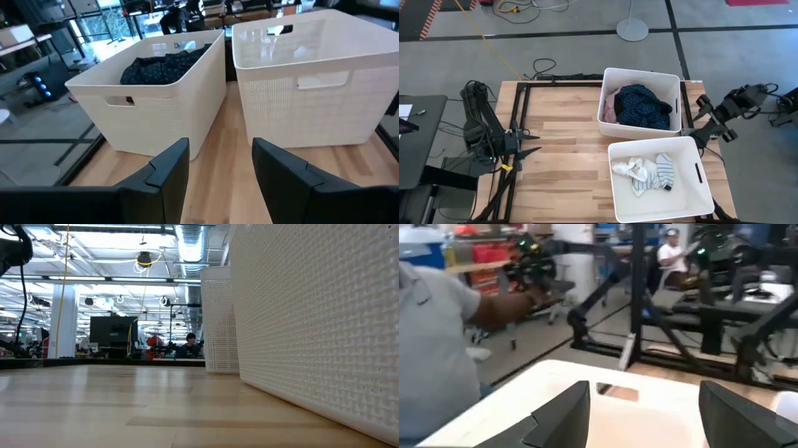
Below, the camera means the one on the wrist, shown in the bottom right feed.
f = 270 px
<question>Compute the depth of the grey shirt at (x=404, y=362) in camera coordinates. Report lengths in m.</question>
<answer>0.754</answer>
<question>Estimate the camera's range to the spot at (x=741, y=391). Report lengths in m.</question>
<answer>0.756</answer>
<question>In three-dimensional space, how far apart are the spot at (x=746, y=341) and the grey shirt at (x=404, y=362) (m)?</question>
<answer>0.951</answer>
<question>How much greater is the camera distance to the spot at (x=672, y=358) than to the spot at (x=746, y=341) (m)?</question>
<answer>0.154</answer>
<question>I want to know how far the spot at (x=711, y=339) is from the camera. Report lengths in m.</question>
<answer>1.204</answer>
<question>how far between the spot at (x=672, y=358) and the spot at (x=741, y=391)
Report lengths in m.</question>
<answer>0.247</answer>
<question>nearer the camera? the spot at (x=474, y=438) or the spot at (x=462, y=254)</question>
<answer>spot at (x=474, y=438)</answer>
